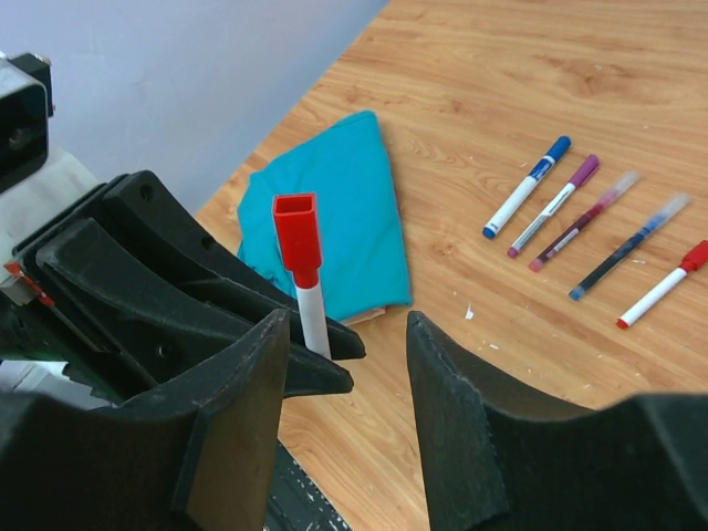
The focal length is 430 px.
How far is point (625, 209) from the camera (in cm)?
41.8
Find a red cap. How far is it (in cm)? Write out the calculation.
Location: (293, 210)
Endpoints: (279, 243), (317, 239)
Size in pixels = sqrt((317 - 279)^2 + (243 - 239)^2) = 38 px
True size ≈ 1.2 cm
Distance = focal length * true size / size in pixels = 430 * 1.2 / 38 = 13.6 cm
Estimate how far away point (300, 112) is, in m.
0.735
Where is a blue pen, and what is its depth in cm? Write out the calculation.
Location: (561, 146)
Endpoints: (485, 236), (568, 137)
Size in pixels = sqrt((568 - 485)^2 + (236 - 137)^2) = 129 px
True size ≈ 14.6 cm
Distance = focal length * true size / size in pixels = 430 * 14.6 / 129 = 48.7 cm
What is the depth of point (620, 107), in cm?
47.6
